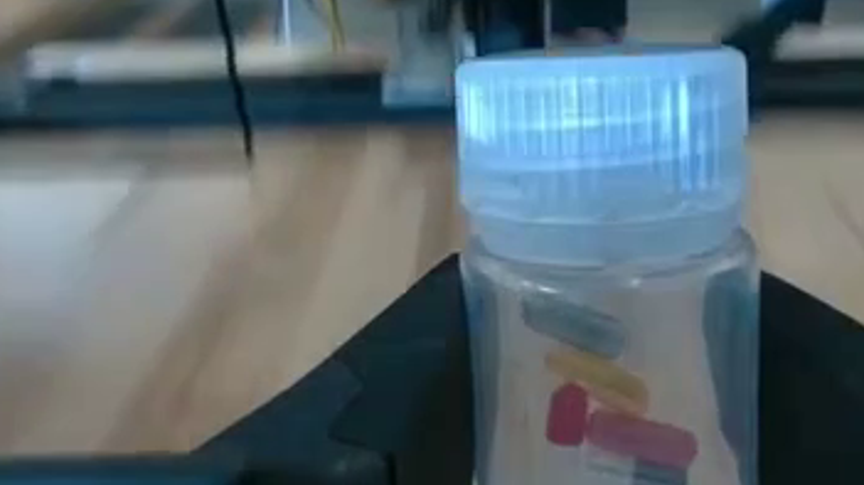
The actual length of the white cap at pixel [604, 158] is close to 0.03 m.
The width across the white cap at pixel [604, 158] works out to 0.02 m.
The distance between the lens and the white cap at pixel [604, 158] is 0.08 m.
